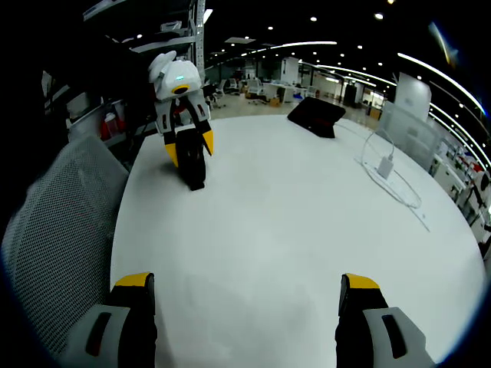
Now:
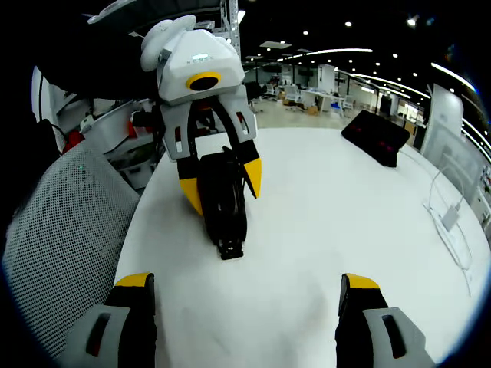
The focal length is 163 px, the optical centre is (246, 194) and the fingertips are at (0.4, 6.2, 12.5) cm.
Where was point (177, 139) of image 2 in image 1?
[164, 121]
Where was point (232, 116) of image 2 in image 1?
[195, 106]
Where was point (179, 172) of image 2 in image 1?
[165, 140]
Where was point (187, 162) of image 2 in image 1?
[169, 134]
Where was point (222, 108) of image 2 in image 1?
[189, 102]
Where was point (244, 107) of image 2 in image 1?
[202, 101]
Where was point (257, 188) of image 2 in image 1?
[211, 148]
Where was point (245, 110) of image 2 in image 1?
[202, 103]
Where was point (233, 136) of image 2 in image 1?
[196, 119]
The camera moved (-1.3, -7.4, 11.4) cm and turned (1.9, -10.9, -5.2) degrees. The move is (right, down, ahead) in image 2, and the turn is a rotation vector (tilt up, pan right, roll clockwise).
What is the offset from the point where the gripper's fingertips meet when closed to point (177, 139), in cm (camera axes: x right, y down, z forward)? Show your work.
Same point in image 1: (164, 121)
Lens distortion: too large to triangulate
Depth ≈ 16.1 cm
Right of the camera ≈ -7.6 cm
Down from the camera ≈ -6.1 cm
Offset = (right, down, depth) − fingertips = (-7.6, -6.1, 16.1) − (0.4, 6.2, 12.5) = (-8.0, -12.3, 3.6) cm
If I closed now, would that point be between the fingertips? no
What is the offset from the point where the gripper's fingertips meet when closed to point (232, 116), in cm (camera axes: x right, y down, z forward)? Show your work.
Same point in image 1: (195, 106)
Lens distortion: too large to triangulate
Depth ≈ 15.8 cm
Right of the camera ≈ -1.5 cm
Down from the camera ≈ -8.3 cm
Offset = (right, down, depth) − fingertips = (-1.5, -8.3, 15.8) − (0.4, 6.2, 12.5) = (-1.9, -14.5, 3.3) cm
If I closed now, would that point be between the fingertips? no
